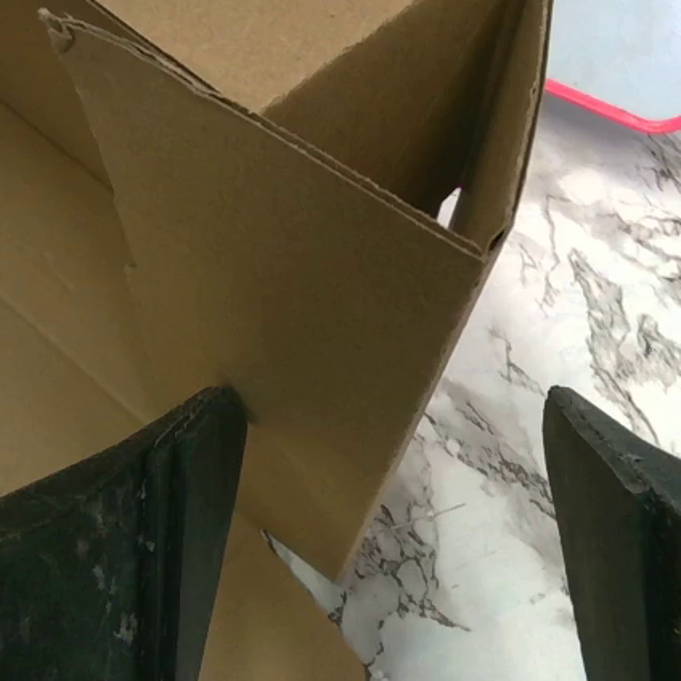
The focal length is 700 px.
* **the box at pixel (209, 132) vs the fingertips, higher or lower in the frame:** higher
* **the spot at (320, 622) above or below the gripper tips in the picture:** below
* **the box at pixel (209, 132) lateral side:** left
